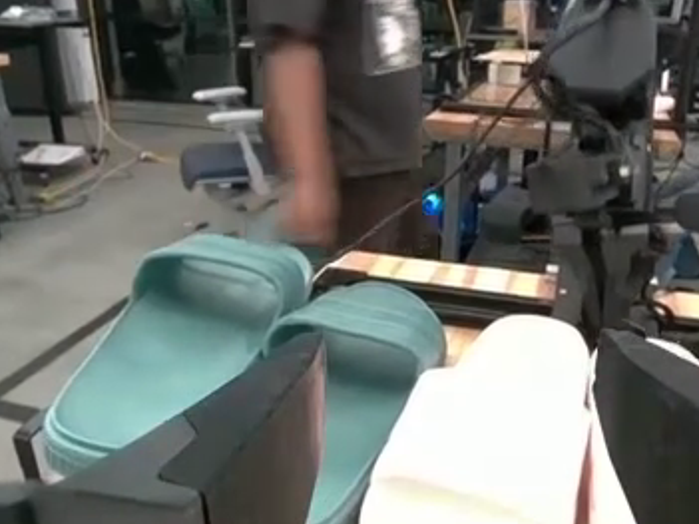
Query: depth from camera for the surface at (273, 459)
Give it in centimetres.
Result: Relative to the camera, the surface at (273, 459) sits at a depth of 7.8 centimetres.
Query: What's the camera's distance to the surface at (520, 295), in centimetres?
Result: The estimated depth of the surface at (520, 295) from the camera is 86.8 centimetres.
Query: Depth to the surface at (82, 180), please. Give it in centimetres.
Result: Looking through the camera, the surface at (82, 180) is about 421.8 centimetres away.
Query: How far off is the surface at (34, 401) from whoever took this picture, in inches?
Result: The range from the camera to the surface at (34, 401) is 84.8 inches.
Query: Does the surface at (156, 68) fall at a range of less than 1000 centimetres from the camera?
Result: Yes.
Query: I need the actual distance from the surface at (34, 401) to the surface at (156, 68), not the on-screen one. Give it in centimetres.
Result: The direct distance between the surface at (34, 401) and the surface at (156, 68) works out to 379.2 centimetres.
